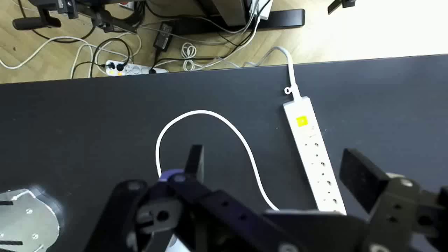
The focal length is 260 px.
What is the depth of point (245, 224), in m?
0.08
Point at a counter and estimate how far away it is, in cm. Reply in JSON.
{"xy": [105, 133], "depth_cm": 59.0}
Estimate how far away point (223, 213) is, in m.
0.09
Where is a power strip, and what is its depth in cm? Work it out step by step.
Pixel: (316, 159)
Endpoints: (293, 136), (319, 127)
Span in pixels = sqrt((319 - 293)**2 + (136 - 127)**2) = 28 px
Actual span ~ 5.2 cm
Depth = focal length * actual span / span in pixels = 260 * 5.2 / 28 = 48.3 cm
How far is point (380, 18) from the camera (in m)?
1.16
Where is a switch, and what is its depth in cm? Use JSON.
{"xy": [302, 121], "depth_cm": 50.3}
